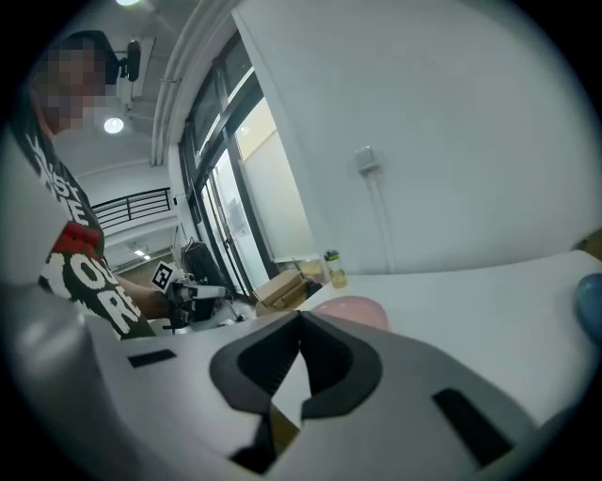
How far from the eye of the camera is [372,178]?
529mm

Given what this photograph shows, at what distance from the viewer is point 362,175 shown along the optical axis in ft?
1.80

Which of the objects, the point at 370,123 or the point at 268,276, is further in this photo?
the point at 268,276

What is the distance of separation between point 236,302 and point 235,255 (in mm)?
1141

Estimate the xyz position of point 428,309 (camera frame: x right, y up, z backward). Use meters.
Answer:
(0.351, -0.190, -0.299)

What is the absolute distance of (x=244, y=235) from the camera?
179.6 cm

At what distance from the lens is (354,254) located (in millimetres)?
682

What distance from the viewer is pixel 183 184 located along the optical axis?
290.8cm

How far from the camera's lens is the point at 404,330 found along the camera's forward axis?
11.03 inches

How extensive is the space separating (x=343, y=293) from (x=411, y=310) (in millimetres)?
275

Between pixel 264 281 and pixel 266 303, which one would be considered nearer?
pixel 266 303

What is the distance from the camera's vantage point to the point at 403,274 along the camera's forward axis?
1.693ft

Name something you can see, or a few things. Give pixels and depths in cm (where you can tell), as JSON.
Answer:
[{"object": "pink plate", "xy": [347, 307], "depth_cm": 43.7}, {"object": "blue plate", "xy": [591, 305]}]

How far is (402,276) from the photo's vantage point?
0.51 metres

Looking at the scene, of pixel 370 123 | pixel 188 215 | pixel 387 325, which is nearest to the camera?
pixel 387 325

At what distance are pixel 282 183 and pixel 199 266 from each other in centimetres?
233.7

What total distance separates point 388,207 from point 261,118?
4.814 ft

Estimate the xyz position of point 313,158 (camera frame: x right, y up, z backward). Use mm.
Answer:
(52, 415, -644)
